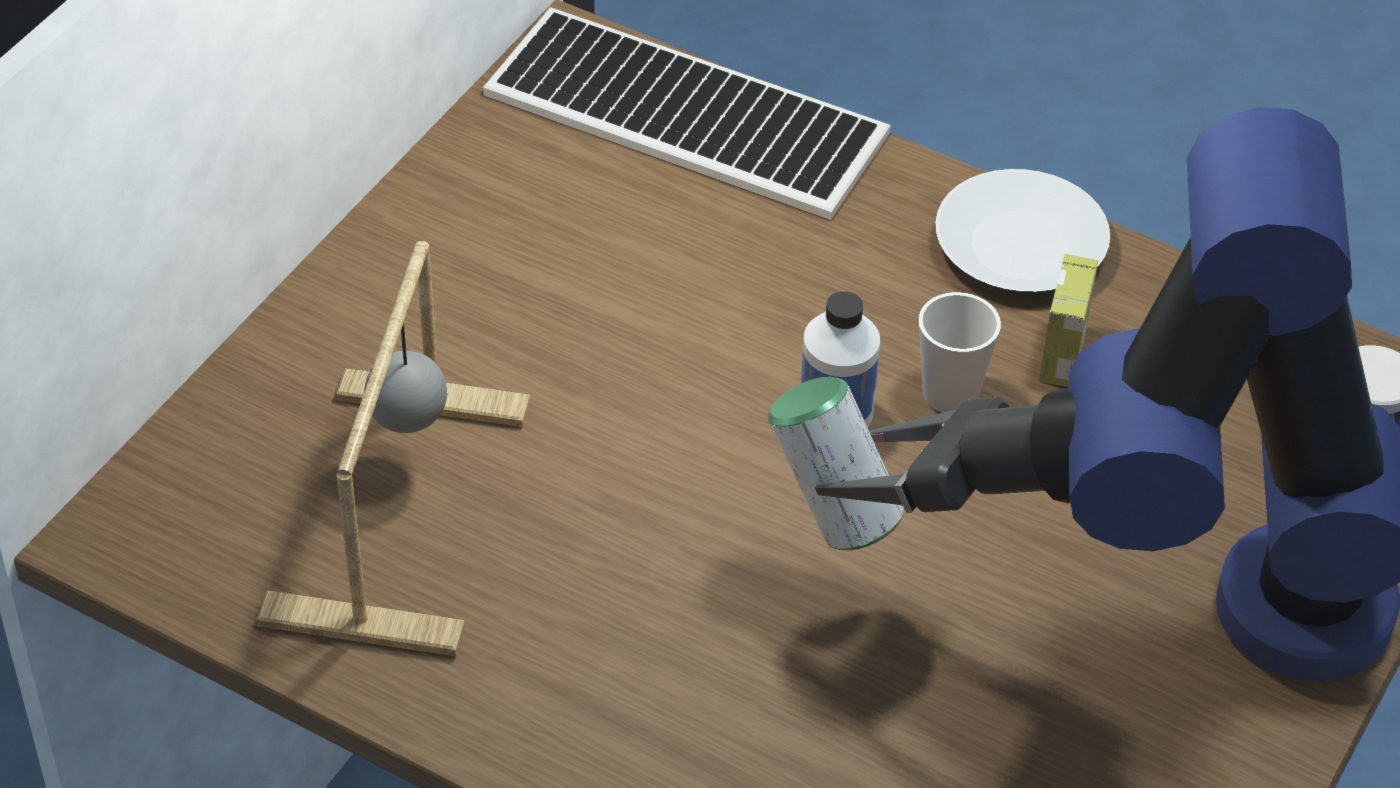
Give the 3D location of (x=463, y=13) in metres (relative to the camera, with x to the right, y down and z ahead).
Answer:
(-0.216, -0.348, 2.618)

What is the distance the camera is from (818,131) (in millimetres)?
2632

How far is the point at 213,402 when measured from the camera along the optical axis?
2416mm

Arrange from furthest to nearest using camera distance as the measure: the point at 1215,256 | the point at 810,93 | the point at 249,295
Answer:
the point at 810,93 > the point at 249,295 > the point at 1215,256

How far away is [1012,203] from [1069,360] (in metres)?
0.221

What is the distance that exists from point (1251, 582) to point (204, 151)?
2.968ft

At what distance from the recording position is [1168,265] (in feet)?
8.360

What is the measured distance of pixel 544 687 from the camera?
2.223 metres

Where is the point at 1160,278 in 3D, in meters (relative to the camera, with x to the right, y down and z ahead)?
(0.408, -0.102, 2.537)

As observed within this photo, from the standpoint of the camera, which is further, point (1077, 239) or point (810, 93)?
point (810, 93)

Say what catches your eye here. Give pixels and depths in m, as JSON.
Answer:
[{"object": "plate", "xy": [1020, 228], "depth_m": 2.570}, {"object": "cup", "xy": [956, 348], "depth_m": 2.353}]

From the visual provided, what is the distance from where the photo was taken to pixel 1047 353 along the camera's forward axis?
2.423 meters

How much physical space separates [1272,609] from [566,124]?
2.684ft

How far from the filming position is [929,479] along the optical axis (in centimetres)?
208.0

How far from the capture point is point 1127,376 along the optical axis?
1993 mm

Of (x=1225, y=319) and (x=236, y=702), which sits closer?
(x=1225, y=319)

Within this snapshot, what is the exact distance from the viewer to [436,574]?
2.297 meters

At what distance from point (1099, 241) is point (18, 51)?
3.205ft
